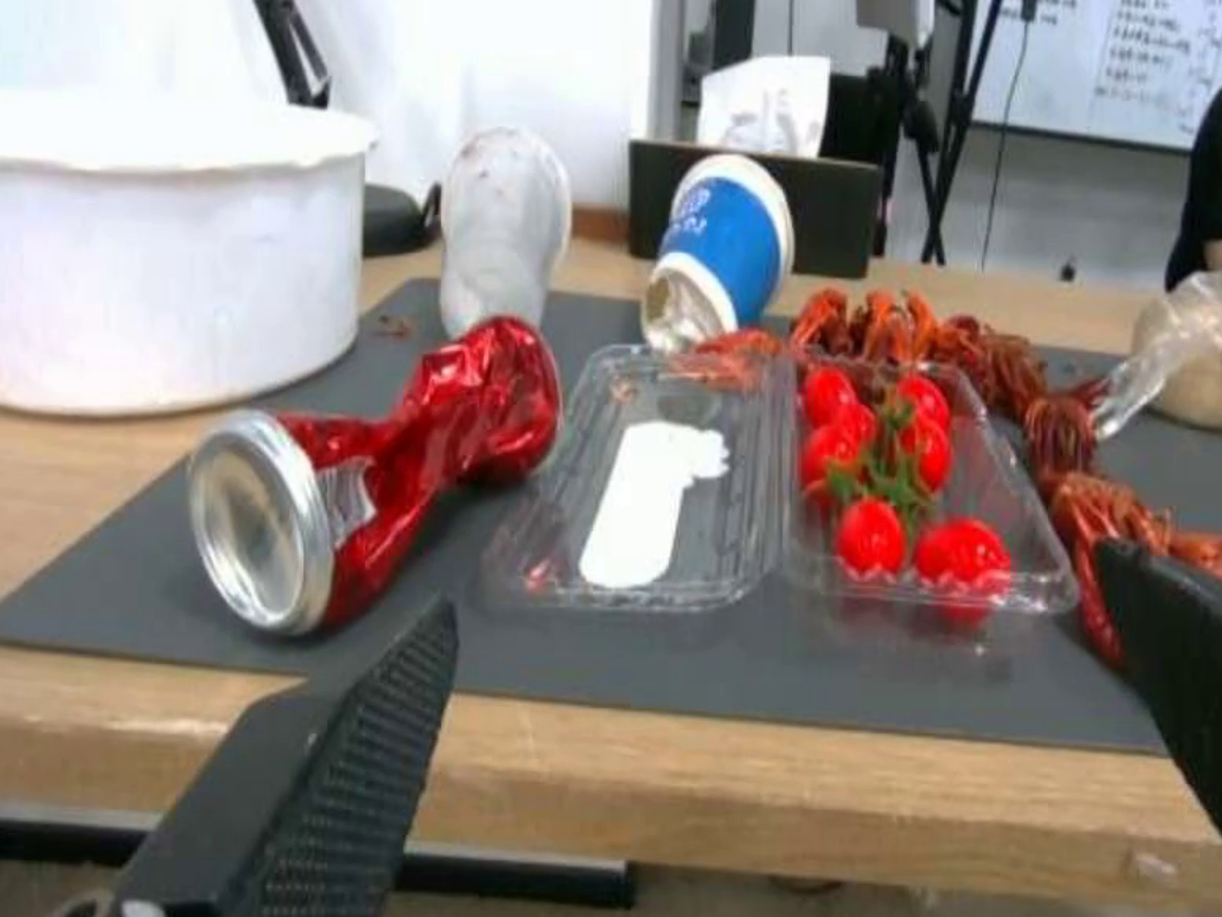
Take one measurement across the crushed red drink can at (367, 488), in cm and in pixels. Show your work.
True span ≈ 14.0 cm
Edges: (200, 550), (559, 418)
Span in pixels = √((559 − 200)² + (550 − 418)²) = 382 px
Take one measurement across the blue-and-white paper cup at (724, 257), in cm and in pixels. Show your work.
True span ≈ 11.6 cm
Edges: (698, 342), (754, 162)
Span in pixels = √((754 − 698)² + (342 − 162)²) = 189 px
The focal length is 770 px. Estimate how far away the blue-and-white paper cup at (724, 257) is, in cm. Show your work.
Depth = focal length × true span ÷ span in pixels = 770 × 11.6 ÷ 189 = 47.3 cm
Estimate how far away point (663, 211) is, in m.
0.691
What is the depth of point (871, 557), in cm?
27.8
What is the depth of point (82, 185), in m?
0.314
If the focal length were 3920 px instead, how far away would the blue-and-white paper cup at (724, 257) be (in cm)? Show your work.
Depth = focal length × true span ÷ span in pixels = 3920 × 11.6 ÷ 189 = 240.6 cm
